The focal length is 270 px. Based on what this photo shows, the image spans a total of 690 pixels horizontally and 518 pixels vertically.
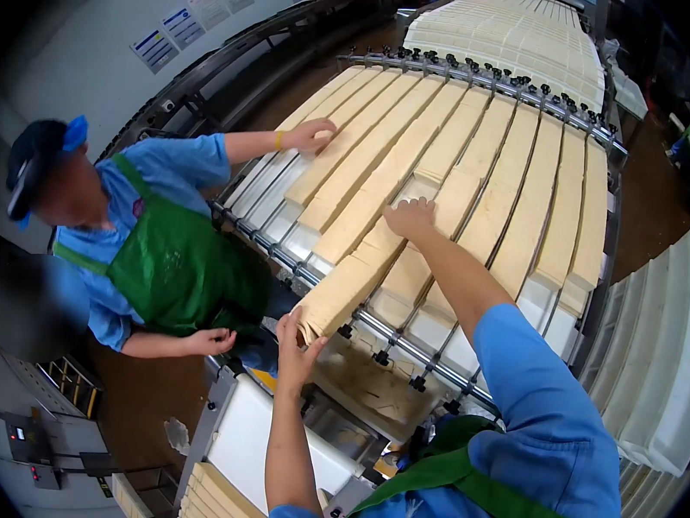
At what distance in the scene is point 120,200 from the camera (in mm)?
418

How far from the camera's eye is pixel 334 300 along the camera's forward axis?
0.490 metres

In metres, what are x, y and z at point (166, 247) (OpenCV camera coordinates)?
(-0.409, -0.030, 0.506)

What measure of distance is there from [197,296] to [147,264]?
0.548 feet

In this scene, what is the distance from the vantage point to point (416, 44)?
1.082 m

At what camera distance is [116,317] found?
1.509ft

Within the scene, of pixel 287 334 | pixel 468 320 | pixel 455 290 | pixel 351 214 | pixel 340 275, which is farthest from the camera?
pixel 351 214

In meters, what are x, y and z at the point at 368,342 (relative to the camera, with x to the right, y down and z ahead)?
(0.117, 0.413, 1.266)

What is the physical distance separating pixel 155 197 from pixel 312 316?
1.514 ft

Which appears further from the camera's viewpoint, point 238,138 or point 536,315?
point 238,138

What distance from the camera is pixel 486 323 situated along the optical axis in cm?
28.1

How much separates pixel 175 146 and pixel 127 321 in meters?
0.461

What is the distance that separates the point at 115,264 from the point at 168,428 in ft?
7.696

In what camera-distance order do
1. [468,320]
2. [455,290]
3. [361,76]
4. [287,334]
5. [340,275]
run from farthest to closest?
[361,76], [340,275], [287,334], [455,290], [468,320]

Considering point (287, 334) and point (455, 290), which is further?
point (287, 334)

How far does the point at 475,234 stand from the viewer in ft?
1.711

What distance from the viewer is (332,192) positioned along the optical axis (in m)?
0.679

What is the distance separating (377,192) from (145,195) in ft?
1.849

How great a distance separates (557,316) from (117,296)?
96.7cm

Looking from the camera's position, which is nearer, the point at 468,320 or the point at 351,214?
the point at 468,320

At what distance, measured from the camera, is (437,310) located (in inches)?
21.35

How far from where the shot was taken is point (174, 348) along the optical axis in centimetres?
51.6

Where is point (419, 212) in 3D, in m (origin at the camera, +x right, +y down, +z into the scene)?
(0.158, -0.099, 0.542)
